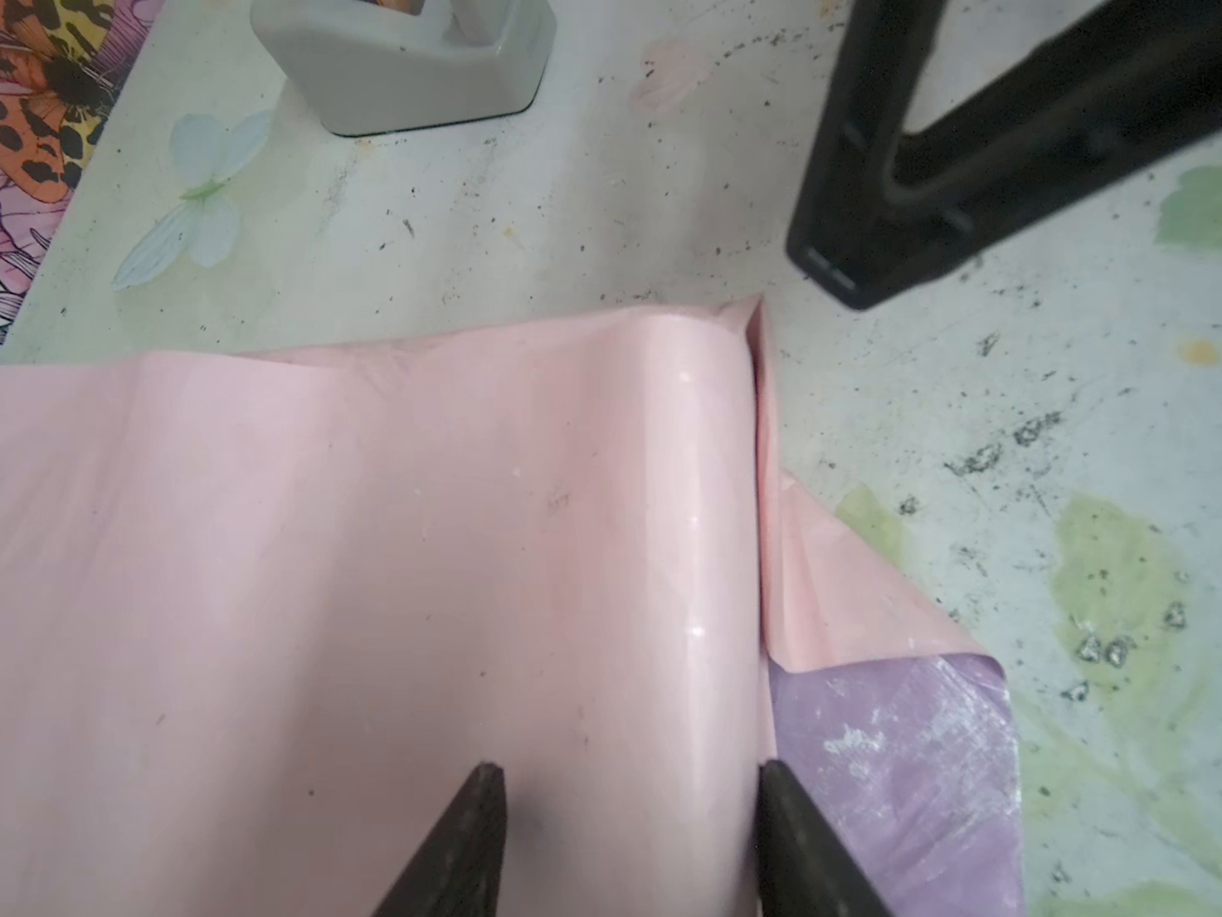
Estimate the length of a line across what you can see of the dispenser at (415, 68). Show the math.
Physical size ≈ 11.7 cm
Opposite edges: (280, 68), (545, 68)
Apparent size = 545 - 280 = 265 px
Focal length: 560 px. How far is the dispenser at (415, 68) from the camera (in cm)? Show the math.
Distance = focal length * physical size / apparent size = 560 * 11.7 / 265 = 24.7 cm
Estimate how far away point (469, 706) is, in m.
0.101
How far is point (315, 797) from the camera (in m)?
0.105
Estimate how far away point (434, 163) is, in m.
0.251
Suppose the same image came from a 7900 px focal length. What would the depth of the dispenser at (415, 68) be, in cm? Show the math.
Distance = focal length * physical size / apparent size = 7900 * 11.7 / 265 = 348.8 cm
